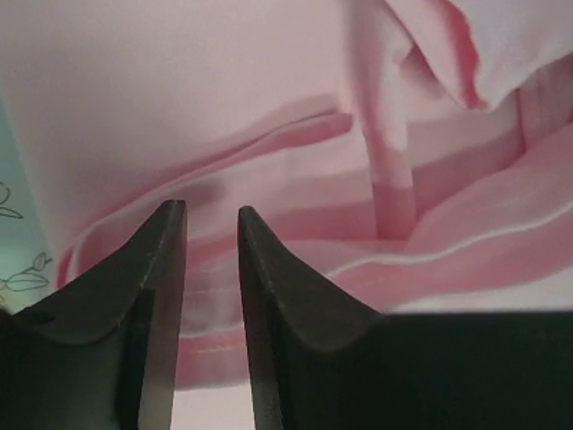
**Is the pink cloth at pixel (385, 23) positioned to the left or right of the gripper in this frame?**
Right, as far as I can tell.

